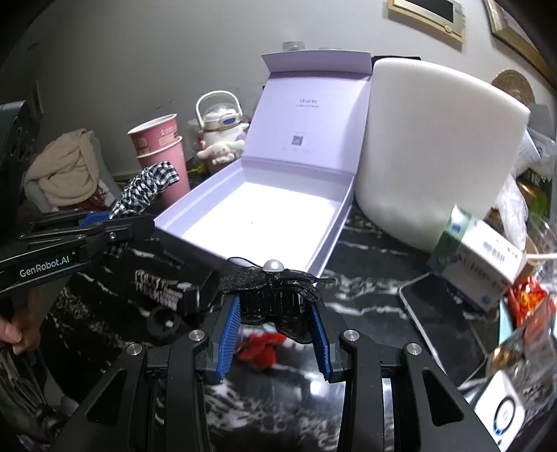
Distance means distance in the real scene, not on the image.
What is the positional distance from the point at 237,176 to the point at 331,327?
0.37 meters

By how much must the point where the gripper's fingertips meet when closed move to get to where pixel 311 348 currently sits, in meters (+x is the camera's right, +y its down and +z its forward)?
(0.035, 0.072, 0.057)

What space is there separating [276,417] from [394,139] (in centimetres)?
34.4

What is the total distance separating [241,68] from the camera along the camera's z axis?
1.593 feet

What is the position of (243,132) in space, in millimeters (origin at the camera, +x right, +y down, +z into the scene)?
(-63, -217, 403)

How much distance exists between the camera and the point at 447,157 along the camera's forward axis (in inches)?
6.88

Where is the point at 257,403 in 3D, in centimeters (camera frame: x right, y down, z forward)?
(-1.5, 14.9, 14.9)

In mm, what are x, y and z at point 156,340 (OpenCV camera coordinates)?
(-134, 118, 196)

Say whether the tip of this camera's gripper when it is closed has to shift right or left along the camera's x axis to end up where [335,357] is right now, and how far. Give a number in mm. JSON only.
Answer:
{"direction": "right", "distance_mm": 20}

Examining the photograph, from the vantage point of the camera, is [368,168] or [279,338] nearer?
[279,338]

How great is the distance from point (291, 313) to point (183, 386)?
0.07 m

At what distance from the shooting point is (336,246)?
0.28m

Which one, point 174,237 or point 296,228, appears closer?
point 174,237

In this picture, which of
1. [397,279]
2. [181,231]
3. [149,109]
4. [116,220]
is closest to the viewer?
[116,220]

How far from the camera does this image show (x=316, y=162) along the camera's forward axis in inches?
13.20

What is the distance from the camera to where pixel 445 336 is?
6.30 inches

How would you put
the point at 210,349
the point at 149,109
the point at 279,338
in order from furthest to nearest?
the point at 149,109 > the point at 279,338 > the point at 210,349

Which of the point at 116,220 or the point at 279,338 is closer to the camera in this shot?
the point at 116,220

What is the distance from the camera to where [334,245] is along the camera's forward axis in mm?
284

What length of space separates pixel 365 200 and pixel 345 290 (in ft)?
0.52

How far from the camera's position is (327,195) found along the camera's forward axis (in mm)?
357

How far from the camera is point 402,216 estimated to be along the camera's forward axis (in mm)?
260

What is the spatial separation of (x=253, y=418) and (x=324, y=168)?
0.35 m

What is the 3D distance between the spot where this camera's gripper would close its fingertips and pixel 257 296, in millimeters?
26

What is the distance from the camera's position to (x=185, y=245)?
0.783 ft

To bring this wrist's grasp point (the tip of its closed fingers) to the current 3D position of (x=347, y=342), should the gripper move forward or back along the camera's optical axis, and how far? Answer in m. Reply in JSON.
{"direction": "back", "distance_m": 0.061}

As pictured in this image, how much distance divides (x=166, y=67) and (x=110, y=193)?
61.5 centimetres
